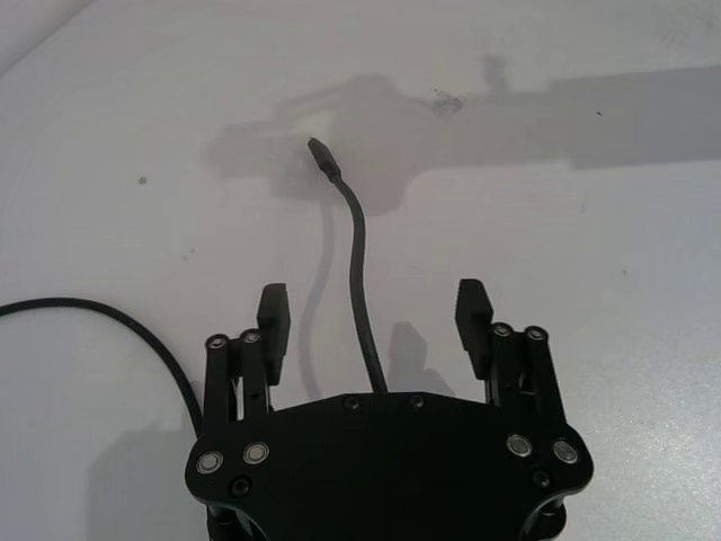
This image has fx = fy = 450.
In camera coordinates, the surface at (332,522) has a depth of 86 mm.
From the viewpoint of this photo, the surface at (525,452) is 99 mm away.
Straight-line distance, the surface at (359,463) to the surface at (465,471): 23 mm.
